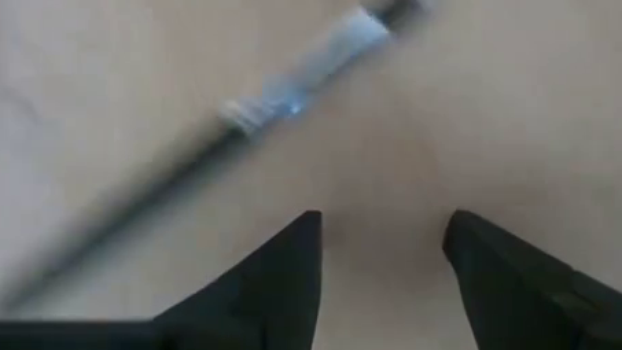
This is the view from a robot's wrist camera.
Of the spot at column 240, row 225 and the spot at column 246, row 308, the camera is farther from the spot at column 240, row 225.
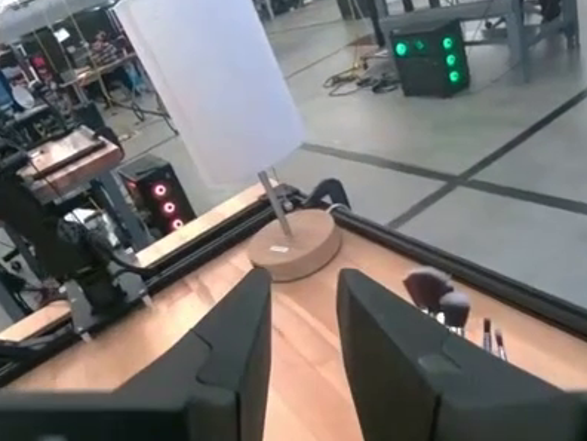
Of the spot at column 60, row 262 and the spot at column 264, row 5, the camera is farther from the spot at column 264, row 5.
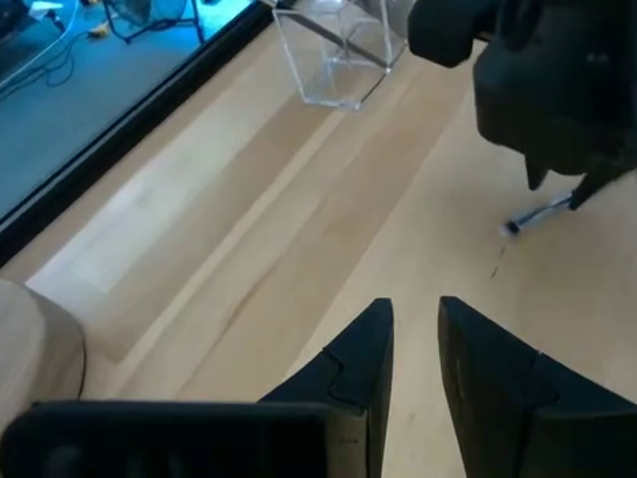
Of the spot at column 623, row 181 and the spot at column 442, row 137, the camera is farther from the spot at column 442, row 137.
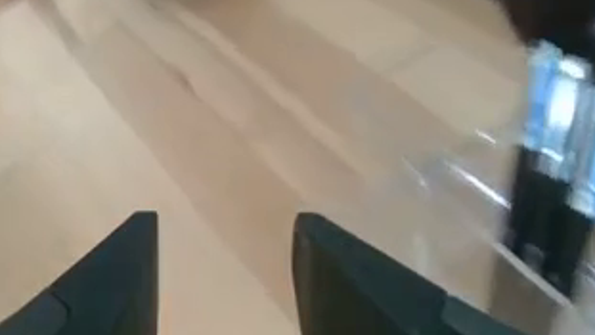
Of the spot at column 134, row 89 and the spot at column 509, row 291, the camera is farther from the spot at column 134, row 89.
